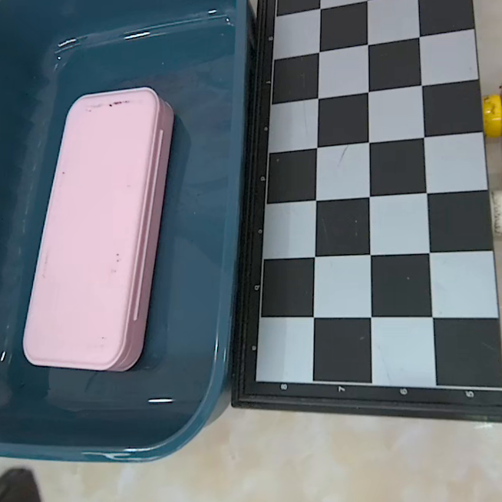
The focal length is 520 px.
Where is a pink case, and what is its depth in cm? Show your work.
Pixel: (102, 224)
Edges: (79, 367), (118, 92)
Span in the image = sqrt((118 - 79)^2 + (367 - 92)^2) = 278 px
Physical span ≈ 19.7 cm
Depth = focal length * physical span / span in the image = 520 * 19.7 / 278 = 36.8 cm
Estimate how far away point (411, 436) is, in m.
0.32
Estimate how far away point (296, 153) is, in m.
0.36
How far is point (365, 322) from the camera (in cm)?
30.8
